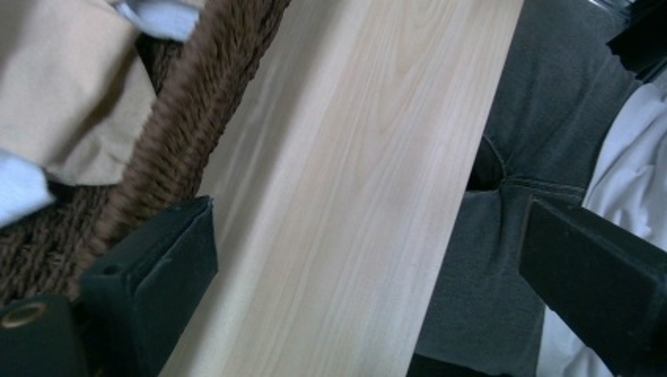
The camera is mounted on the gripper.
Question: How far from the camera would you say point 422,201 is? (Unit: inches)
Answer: 8.9 inches

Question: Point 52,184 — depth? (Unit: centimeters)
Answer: 17.1 centimeters

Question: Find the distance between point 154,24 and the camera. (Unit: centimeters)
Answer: 18.1 centimeters

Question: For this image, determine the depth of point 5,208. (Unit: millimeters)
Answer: 156 millimeters

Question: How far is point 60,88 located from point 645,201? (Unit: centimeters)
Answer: 40.5 centimeters

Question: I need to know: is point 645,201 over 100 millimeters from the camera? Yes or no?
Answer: yes

